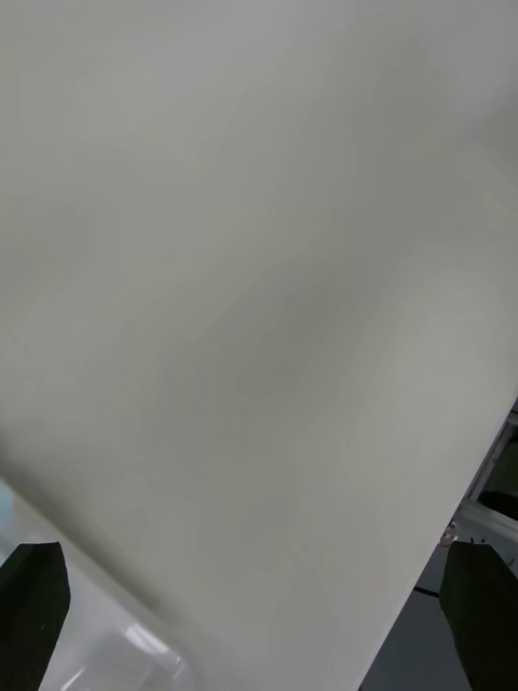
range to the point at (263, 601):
34.4 cm
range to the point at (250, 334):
36.5 cm
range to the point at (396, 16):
48.9 cm
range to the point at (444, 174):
49.4 cm
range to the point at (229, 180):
37.2 cm
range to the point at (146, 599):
30.6 cm
